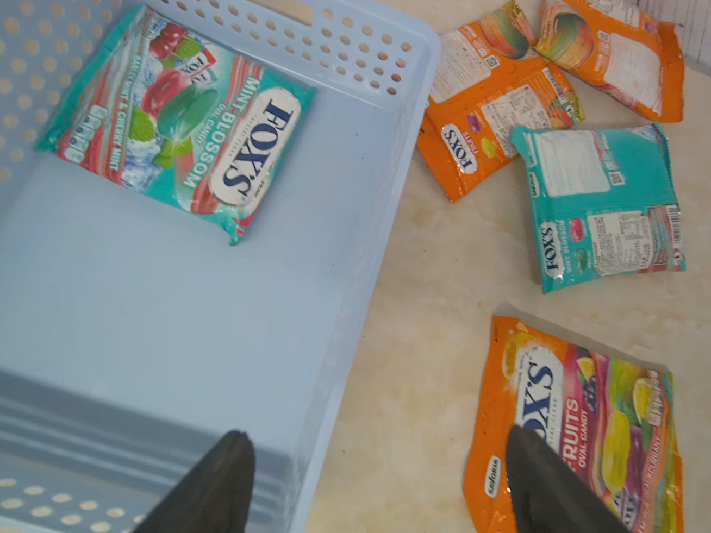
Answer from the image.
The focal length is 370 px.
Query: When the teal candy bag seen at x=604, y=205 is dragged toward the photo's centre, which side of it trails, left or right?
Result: right
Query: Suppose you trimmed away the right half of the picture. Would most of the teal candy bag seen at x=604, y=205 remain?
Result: no
